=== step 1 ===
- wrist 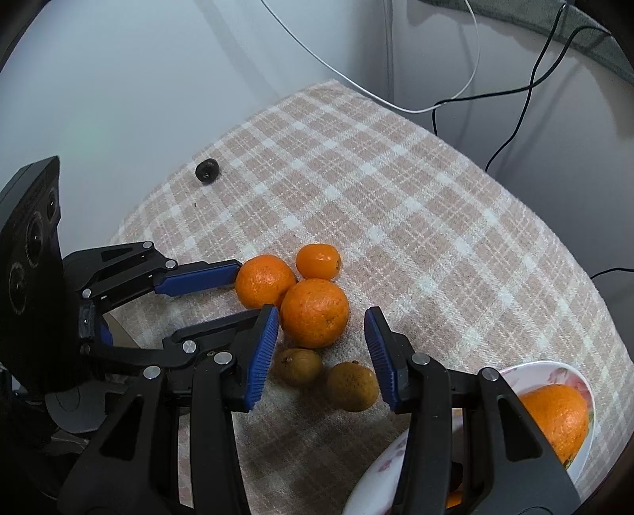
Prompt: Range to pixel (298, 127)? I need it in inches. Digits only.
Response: 9.1

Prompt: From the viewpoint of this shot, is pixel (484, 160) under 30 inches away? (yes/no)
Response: yes

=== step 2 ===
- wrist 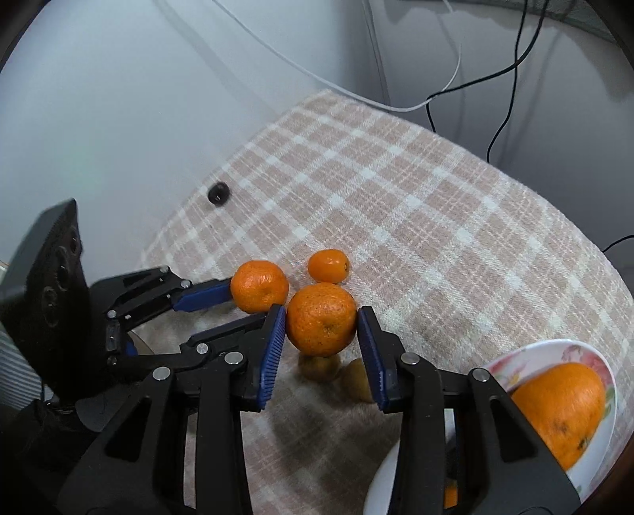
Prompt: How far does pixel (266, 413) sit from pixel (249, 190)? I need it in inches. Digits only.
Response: 8.0

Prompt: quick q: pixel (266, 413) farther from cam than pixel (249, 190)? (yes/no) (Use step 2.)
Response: no

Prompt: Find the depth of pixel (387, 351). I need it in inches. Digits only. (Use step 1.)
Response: 3.3

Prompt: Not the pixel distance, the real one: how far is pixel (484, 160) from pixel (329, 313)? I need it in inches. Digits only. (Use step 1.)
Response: 14.1

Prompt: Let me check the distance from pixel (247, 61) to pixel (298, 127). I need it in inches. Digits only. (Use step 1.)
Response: 4.2

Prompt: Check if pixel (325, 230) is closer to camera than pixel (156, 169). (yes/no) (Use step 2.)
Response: yes

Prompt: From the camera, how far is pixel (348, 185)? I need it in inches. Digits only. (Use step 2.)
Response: 7.9

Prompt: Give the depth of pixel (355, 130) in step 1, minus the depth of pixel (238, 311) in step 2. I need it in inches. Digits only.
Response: 1.3

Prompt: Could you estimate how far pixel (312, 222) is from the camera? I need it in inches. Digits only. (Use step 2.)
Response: 7.7

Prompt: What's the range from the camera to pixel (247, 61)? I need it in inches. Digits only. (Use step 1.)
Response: 8.1

